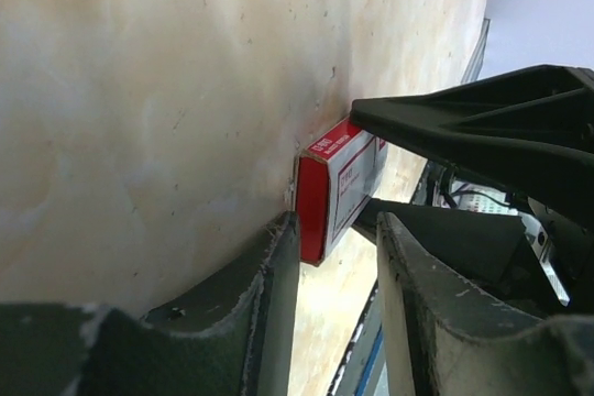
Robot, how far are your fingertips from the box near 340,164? ~0.019 metres
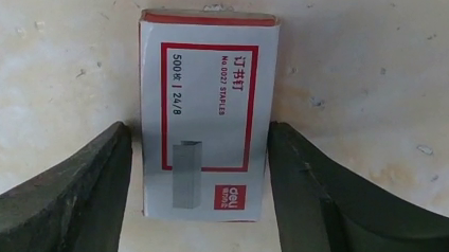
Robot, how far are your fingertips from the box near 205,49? ~0.035 metres
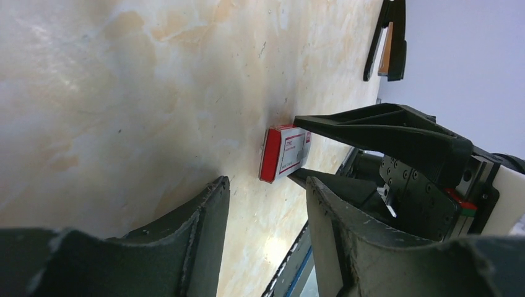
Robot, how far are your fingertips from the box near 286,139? ~0.050 metres
